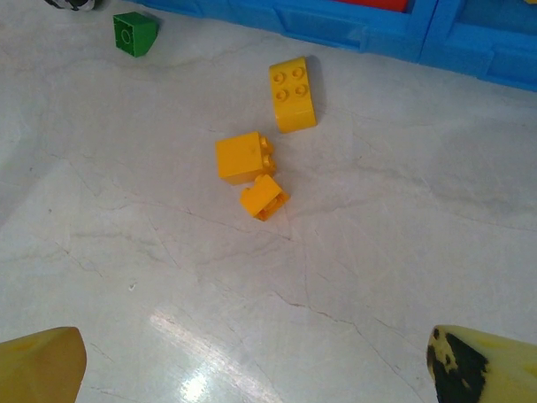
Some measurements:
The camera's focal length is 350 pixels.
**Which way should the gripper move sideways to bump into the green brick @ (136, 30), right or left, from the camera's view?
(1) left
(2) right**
1

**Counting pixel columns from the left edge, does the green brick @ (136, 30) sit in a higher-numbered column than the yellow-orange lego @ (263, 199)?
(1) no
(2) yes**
1

